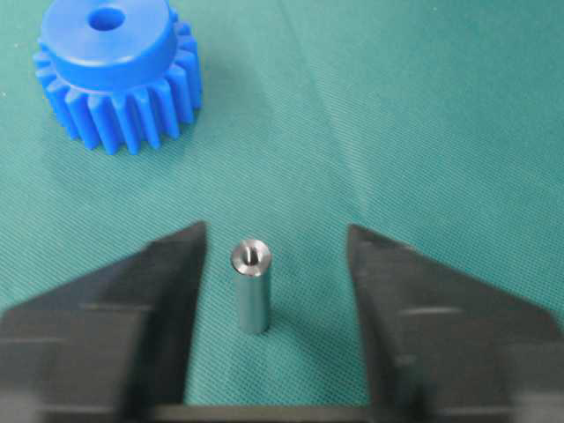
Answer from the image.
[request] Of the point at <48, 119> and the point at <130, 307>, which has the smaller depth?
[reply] the point at <130, 307>
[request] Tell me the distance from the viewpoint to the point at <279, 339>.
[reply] approx. 200 millimeters
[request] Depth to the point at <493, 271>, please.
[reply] approx. 215 millimeters
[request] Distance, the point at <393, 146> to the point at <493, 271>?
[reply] approx. 67 millimeters
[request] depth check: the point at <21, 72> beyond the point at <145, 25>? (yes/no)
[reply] yes
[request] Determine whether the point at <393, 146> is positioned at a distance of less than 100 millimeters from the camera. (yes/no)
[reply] no
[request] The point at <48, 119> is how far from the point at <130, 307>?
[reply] approx. 181 millimeters
